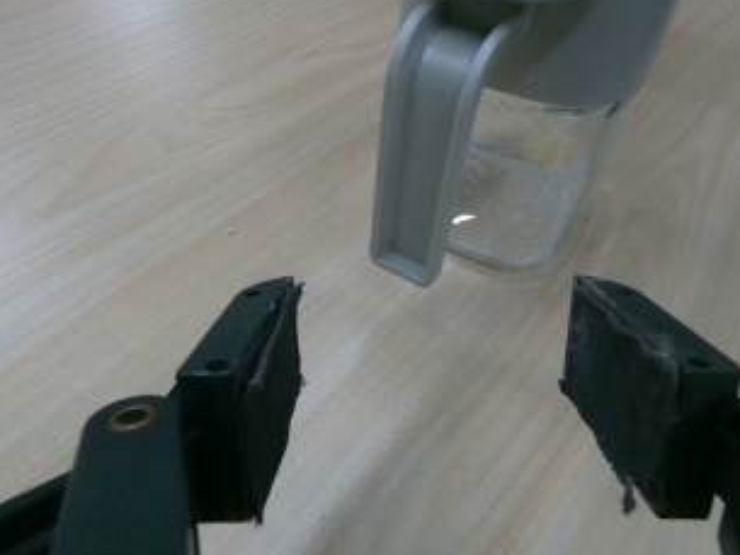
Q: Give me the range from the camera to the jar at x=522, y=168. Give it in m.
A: 0.159 meters
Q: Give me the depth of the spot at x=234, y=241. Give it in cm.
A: 20.0 centimeters
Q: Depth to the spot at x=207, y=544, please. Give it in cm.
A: 13.2 centimeters
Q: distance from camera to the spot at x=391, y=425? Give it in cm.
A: 15.3 centimeters
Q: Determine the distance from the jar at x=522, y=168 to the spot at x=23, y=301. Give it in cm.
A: 16.8 centimeters
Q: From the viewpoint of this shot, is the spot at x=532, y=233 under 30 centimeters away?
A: Yes
